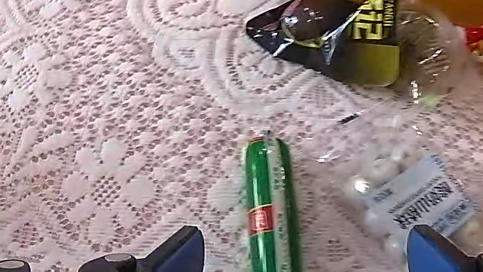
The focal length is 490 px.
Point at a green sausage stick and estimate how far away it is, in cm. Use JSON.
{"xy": [272, 218], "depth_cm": 21.2}
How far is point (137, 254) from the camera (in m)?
0.21
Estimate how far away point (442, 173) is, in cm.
24.9
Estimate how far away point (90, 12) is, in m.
0.29
